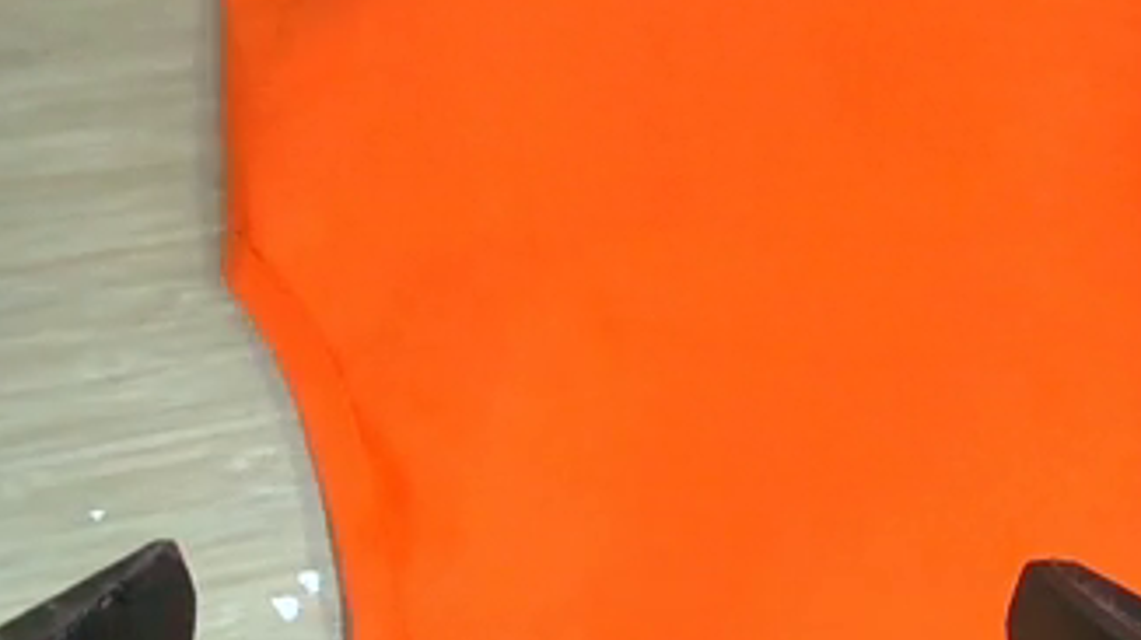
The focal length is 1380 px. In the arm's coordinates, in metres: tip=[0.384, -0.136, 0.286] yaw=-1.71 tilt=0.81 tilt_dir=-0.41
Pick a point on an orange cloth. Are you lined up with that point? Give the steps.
Orange cloth: pixel (1097, 57)
Spot straight below the gripper: (381, 383)
Gap right in the picture ≈ 0.230 m
Gap up in the picture ≈ 0.100 m
Picture right, in the arm's axes = (cos(yaw), sin(yaw)) = (cos(-1.71), sin(-1.71)) = (-0.139, -0.990)
Picture up, in the arm's axes = (-sin(yaw), cos(yaw)) = (0.990, -0.139)
Move = gap right × picture right + gap up × picture up = 0.230 × (-0.139, -0.990) + 0.100 × (0.990, -0.139) = (0.067, -0.242) m
Target = tip + move = (0.384, -0.136) + (0.067, -0.242) = (0.451, -0.378) m
Length of the move = √(0.067² + (-0.242)²) = 0.251 m
Lined up (within 0.02 m)? 0.251 ≥ 0.02, so no
